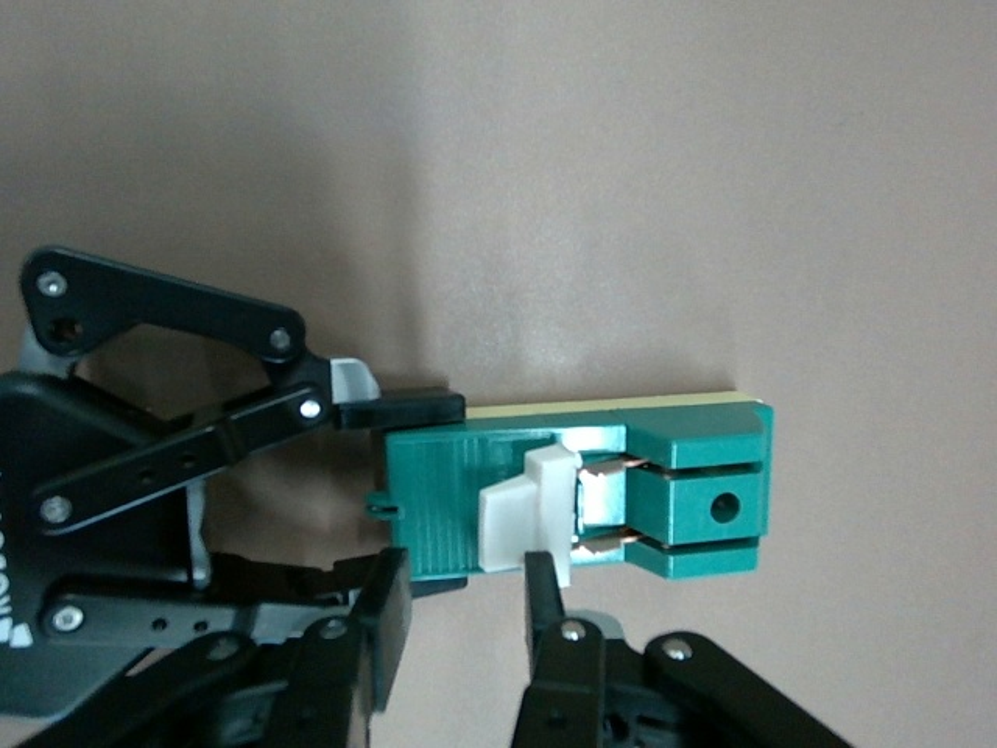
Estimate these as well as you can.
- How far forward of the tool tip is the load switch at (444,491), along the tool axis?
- Approx. 8 millimeters.
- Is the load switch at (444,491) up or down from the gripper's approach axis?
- Up.
